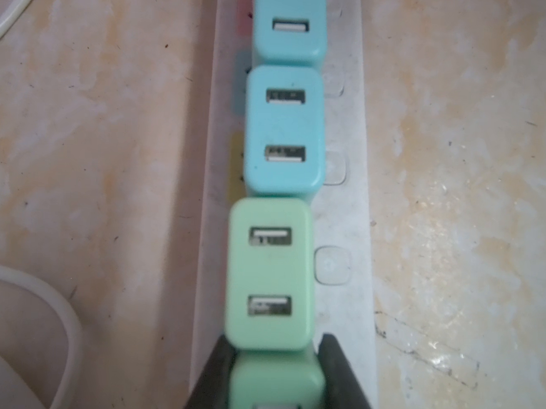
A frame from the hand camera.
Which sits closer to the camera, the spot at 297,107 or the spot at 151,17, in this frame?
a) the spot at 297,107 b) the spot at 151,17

a

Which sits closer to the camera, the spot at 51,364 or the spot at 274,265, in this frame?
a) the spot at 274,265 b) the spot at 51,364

a

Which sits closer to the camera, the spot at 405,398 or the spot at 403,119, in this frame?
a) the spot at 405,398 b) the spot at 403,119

a

